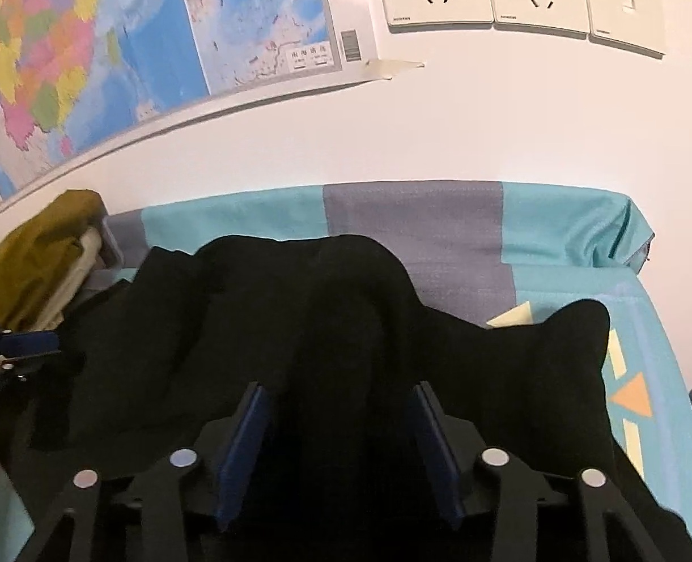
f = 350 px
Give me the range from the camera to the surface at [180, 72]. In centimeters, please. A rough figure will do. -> 28 centimeters.
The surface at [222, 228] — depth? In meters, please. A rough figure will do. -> 0.37 meters.
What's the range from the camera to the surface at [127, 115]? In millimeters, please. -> 314 millimeters.
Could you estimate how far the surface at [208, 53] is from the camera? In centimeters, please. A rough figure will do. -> 26 centimeters.
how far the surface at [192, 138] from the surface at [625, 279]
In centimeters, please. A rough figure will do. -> 45 centimeters.
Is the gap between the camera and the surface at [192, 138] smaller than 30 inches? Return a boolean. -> True
